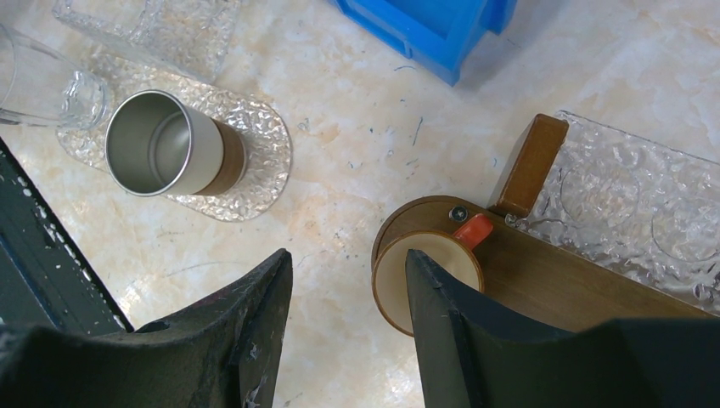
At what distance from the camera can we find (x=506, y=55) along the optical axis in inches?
11.33

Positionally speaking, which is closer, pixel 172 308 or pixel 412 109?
pixel 412 109

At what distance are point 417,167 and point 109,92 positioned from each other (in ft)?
1.10

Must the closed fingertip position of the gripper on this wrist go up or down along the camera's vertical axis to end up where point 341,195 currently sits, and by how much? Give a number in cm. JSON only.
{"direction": "up", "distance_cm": 3.0}

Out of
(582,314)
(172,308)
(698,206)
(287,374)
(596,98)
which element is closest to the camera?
(698,206)

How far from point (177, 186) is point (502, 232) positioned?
234 mm

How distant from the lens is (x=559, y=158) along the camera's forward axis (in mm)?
209

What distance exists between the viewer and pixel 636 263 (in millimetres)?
201

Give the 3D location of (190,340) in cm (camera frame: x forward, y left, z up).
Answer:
(6.0, 2.8, -2.2)

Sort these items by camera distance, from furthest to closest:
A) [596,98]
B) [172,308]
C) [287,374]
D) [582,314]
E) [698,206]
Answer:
[172,308] → [287,374] → [596,98] → [582,314] → [698,206]

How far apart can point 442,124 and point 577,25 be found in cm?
12.3

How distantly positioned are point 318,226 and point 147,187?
0.14 meters

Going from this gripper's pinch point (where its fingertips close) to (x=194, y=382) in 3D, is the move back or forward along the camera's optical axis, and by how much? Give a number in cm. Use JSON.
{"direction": "back", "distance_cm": 9.1}

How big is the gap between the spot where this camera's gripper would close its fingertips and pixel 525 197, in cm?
11.6

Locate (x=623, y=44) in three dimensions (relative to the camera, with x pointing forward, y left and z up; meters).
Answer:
(0.268, -0.194, 0.119)

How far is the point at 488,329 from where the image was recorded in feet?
0.23

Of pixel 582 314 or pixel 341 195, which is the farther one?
pixel 341 195

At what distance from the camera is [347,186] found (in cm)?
31.5

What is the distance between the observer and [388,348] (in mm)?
301

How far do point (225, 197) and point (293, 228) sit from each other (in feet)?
0.24

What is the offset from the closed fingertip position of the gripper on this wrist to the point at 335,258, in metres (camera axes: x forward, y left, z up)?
(0.167, 0.017, -0.024)

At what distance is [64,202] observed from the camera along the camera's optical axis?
0.40 m

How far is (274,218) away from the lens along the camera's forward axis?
33.1 centimetres

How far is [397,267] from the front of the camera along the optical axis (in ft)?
0.72

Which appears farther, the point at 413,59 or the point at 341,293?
the point at 341,293

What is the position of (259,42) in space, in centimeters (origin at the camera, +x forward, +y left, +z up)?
(34.3, 9.5, 15.4)

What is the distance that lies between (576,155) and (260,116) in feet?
0.84
